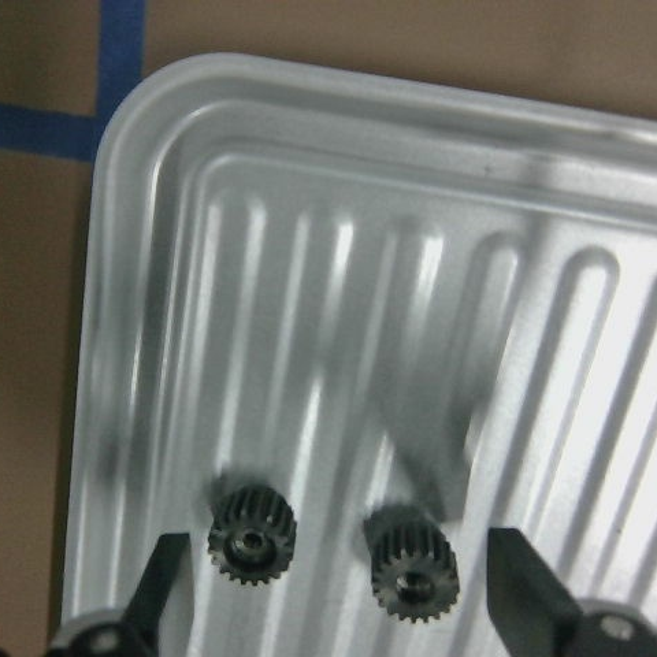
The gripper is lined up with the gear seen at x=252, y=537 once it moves 2 centimetres to the left and 1 centimetre up.
